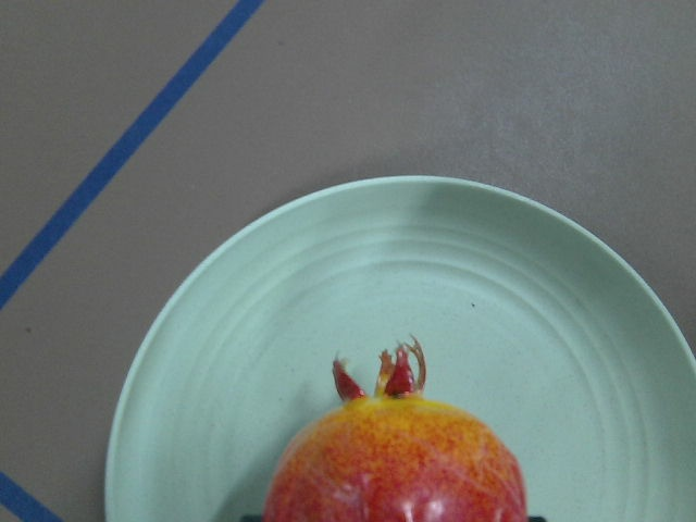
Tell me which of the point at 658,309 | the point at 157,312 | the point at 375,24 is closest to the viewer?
the point at 658,309

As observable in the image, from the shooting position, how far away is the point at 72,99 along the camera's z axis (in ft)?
0.775

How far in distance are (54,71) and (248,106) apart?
94 millimetres

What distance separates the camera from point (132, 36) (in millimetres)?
241

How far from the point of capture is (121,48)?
240mm

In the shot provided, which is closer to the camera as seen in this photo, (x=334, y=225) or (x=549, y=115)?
(x=334, y=225)

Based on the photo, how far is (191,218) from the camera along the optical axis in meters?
0.229

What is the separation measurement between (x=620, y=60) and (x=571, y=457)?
0.185 metres

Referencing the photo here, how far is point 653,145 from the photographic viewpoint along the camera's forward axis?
0.772 ft

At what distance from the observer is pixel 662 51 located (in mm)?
242

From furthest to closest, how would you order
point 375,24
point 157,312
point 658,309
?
point 375,24, point 157,312, point 658,309

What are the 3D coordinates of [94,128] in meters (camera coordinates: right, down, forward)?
(-0.119, -0.061, 0.234)

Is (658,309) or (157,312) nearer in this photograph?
(658,309)

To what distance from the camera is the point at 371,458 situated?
0.145 meters

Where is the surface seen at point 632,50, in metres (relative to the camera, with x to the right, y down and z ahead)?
(0.138, -0.101, 0.242)

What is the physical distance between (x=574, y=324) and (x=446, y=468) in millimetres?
100

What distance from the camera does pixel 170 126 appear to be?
235 mm

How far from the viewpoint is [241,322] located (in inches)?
8.11

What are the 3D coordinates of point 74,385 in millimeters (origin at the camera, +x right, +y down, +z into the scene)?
(-119, 55, 218)

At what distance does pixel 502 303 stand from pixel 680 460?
8.9cm

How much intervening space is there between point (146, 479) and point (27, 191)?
0.140 metres

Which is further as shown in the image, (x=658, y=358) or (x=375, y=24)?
(x=375, y=24)

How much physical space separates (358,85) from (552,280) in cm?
12.5
